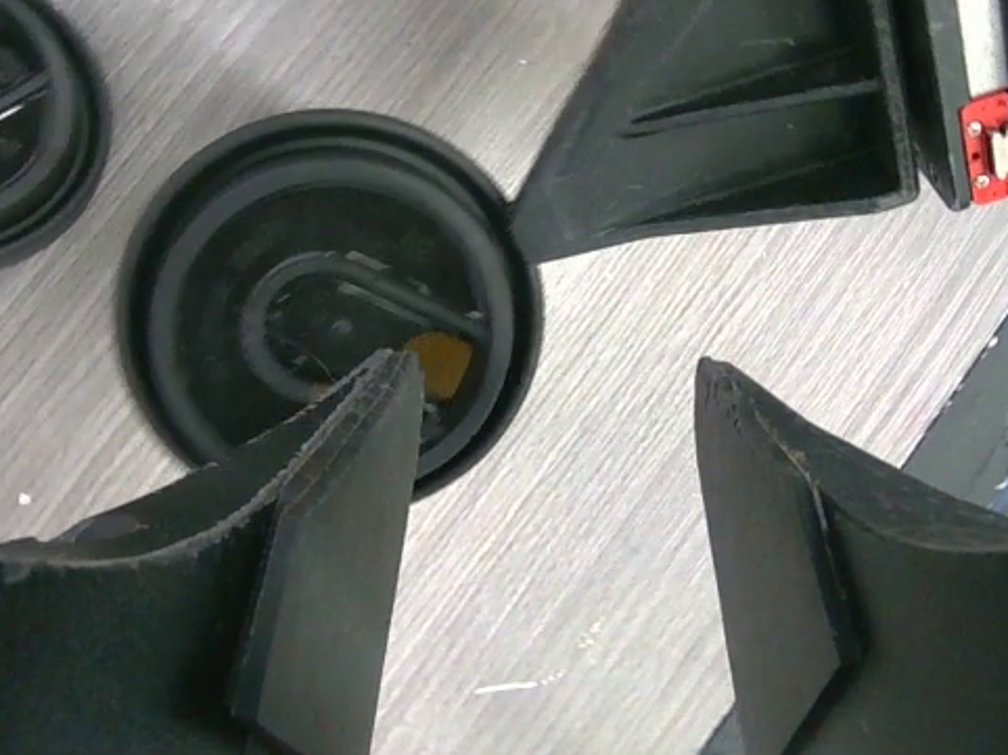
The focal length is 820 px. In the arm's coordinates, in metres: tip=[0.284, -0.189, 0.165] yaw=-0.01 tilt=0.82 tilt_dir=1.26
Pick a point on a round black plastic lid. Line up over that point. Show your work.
Round black plastic lid: at (327, 237)
Going straight down, the gripper lands at: (514, 344)
Error right in the image ≈ -0.038 m
Error up in the image ≈ 0.023 m
Image right, in the arm's axes = (cos(yaw), sin(yaw)) = (cos(-0.01), sin(-0.01)) = (1.000, -0.010)
Image up, in the arm's axes = (-sin(yaw), cos(yaw)) = (0.010, 1.000)
Move = error right × image right + error up × image up = -0.038 × (1.000, -0.010) + 0.023 × (0.010, 1.000) = (-0.038, 0.023) m
New position = tip + move = (0.284, -0.189) + (-0.038, 0.023) = (0.246, -0.166) m
Length of the move = √((-0.038)² + 0.023²) = 0.044 m
Lined up before moving (within 0.02 m)? 0.044 ≥ 0.02, so no
